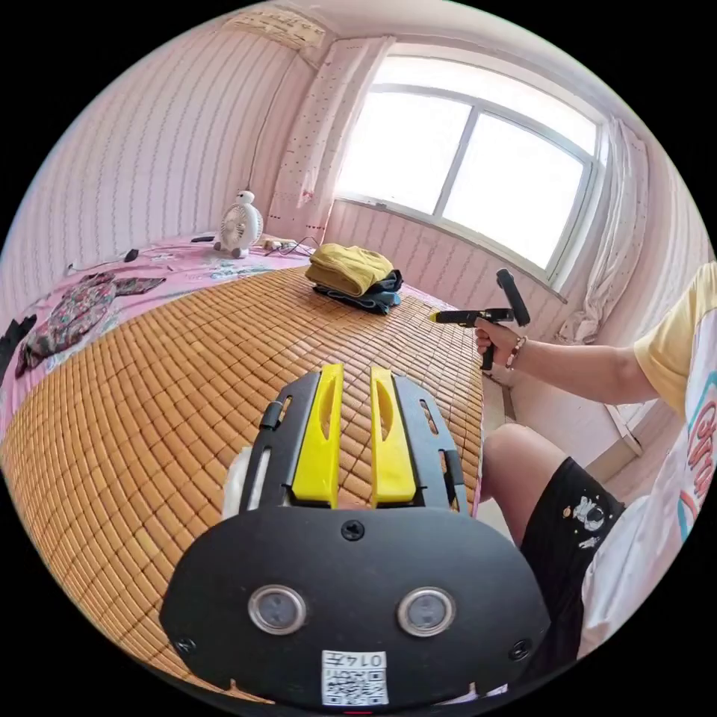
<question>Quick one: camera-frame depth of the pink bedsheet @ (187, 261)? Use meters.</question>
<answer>0.579</answer>
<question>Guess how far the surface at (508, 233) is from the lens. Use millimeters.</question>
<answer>1063</answer>
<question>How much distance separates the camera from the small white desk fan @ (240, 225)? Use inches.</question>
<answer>25.7</answer>
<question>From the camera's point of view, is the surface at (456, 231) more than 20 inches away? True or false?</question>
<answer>True</answer>
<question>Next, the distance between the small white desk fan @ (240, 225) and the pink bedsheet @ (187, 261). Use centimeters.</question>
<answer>25.9</answer>
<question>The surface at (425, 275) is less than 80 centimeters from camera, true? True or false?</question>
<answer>False</answer>
